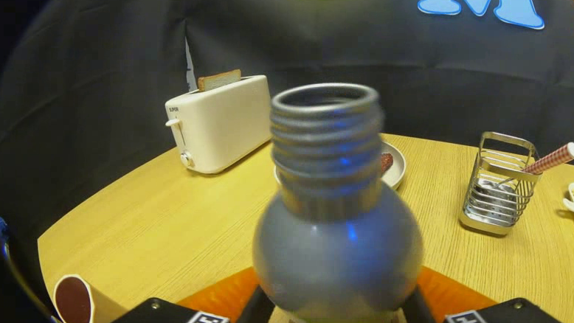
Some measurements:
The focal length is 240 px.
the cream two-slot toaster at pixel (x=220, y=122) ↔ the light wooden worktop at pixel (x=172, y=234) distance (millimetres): 232
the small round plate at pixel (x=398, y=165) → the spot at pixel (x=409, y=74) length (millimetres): 321
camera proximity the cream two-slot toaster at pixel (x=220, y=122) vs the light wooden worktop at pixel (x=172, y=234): light wooden worktop
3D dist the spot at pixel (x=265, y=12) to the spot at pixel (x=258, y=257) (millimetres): 794
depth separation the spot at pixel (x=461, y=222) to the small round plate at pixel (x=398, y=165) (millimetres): 94
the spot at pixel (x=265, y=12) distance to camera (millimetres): 624
